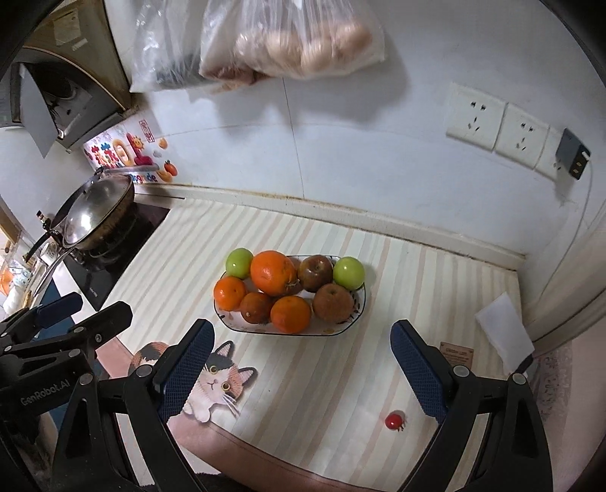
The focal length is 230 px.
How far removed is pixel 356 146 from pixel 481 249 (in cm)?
34.5

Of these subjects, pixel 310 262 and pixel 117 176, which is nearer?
pixel 310 262

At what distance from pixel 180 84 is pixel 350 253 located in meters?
0.446

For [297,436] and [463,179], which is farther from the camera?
[463,179]

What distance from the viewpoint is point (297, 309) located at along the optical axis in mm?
356

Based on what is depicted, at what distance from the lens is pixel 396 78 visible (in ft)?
0.794

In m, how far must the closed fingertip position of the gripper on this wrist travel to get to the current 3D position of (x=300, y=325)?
0.234

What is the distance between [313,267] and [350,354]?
0.159 metres

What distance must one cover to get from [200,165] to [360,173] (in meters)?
0.420

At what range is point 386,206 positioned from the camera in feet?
1.473

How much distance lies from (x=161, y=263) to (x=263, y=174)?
34.9 centimetres

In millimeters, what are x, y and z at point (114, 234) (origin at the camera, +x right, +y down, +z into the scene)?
(-547, -68, 525)

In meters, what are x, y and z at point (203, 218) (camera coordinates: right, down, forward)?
(-0.273, -0.107, 0.610)

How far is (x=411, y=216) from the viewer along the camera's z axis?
44.0cm

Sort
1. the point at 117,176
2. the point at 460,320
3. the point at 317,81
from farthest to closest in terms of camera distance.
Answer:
the point at 117,176 → the point at 460,320 → the point at 317,81

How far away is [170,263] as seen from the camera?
1.734 feet

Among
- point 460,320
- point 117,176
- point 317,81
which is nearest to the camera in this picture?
point 317,81

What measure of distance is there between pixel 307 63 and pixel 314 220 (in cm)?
37.1

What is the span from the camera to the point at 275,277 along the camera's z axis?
1.249ft

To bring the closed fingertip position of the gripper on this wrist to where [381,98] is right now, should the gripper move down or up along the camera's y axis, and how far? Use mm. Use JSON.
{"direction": "up", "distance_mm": 276}

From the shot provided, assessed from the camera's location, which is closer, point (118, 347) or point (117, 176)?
point (118, 347)

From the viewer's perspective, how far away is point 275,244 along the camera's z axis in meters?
0.518

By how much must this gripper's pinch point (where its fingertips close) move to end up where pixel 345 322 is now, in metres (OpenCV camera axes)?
(0.072, 0.071, 0.242)

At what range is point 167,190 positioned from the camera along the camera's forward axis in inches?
27.57

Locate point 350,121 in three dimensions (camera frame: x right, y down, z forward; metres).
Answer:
(0.081, -0.225, 0.334)

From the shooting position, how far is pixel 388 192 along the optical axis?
0.420m

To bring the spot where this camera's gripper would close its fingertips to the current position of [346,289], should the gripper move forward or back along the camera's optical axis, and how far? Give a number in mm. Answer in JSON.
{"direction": "forward", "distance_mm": 250}
